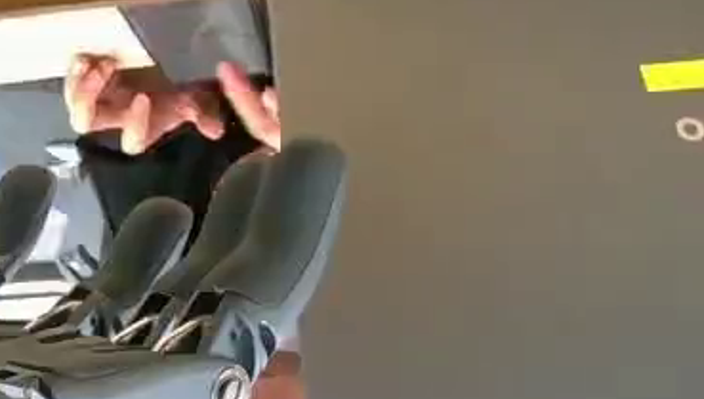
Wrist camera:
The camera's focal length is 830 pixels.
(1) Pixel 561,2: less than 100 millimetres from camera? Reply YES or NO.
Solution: NO
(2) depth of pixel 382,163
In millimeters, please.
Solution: 333 millimetres
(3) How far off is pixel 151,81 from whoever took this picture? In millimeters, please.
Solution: 568 millimetres
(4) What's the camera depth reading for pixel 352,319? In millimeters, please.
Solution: 311 millimetres
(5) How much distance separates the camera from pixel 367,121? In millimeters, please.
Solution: 340 millimetres
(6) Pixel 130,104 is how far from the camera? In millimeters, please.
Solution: 552 millimetres
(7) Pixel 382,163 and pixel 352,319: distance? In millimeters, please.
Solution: 63 millimetres
